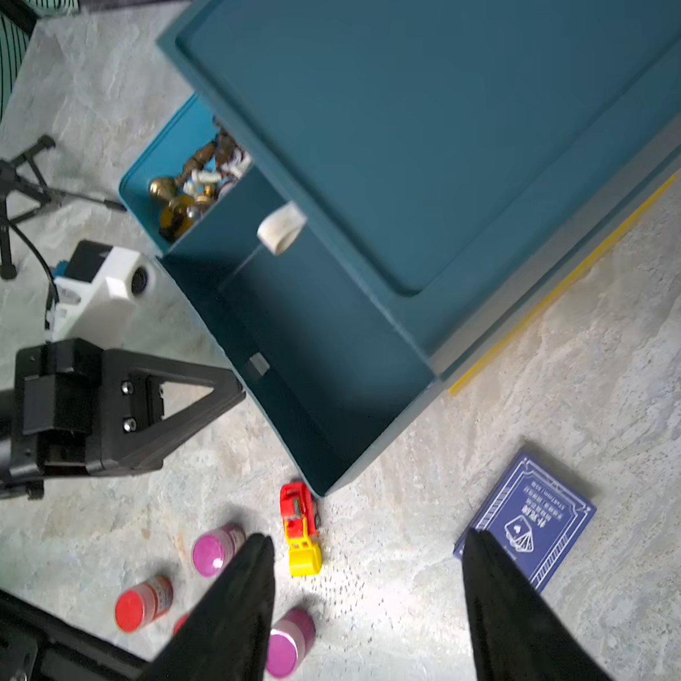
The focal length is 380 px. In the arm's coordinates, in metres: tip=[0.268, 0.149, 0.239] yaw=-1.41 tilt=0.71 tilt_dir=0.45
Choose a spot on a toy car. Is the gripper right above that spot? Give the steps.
Toy car: pixel (297, 502)
Spot straight below the gripper: (428, 465)
Offset right in the image ≈ -0.110 m
Offset up in the image ≈ -0.030 m
Image right, in the arm's axes = (cos(yaw), sin(yaw)) = (cos(-1.41), sin(-1.41)) = (0.160, -0.987)
Image up, in the arm's axes = (-sin(yaw), cos(yaw)) = (0.987, 0.160)
Move = offset right * image right + offset up * image up = -0.110 * (0.160, -0.987) + (-0.030) * (0.987, 0.160) = (-0.047, 0.104) m
Target = tip + move = (0.268, 0.149) + (-0.047, 0.104) = (0.221, 0.253) m
Distance to move = sqrt((-0.047)^2 + 0.104^2) = 0.114 m
Lined up (within 0.02 m)? 0.114 >= 0.02, so no
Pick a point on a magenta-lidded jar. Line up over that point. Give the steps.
Magenta-lidded jar: pixel (221, 542)
Spot straight below the gripper: (428, 465)
Offset right in the image ≈ -0.172 m
Offset up in the image ≈ -0.060 m
Image right, in the arm's axes = (cos(yaw), sin(yaw)) = (cos(-1.41), sin(-1.41)) = (0.160, -0.987)
Image up, in the arm's axes = (-sin(yaw), cos(yaw)) = (0.987, 0.160)
Move = offset right * image right + offset up * image up = -0.172 * (0.160, -0.987) + (-0.060) * (0.987, 0.160) = (-0.087, 0.160) m
Target = tip + move = (0.268, 0.149) + (-0.087, 0.160) = (0.181, 0.309) m
Distance to move = sqrt((-0.087)^2 + 0.160^2) = 0.182 m
Lined up already (within 0.02 m)? 0.182 >= 0.02, so no
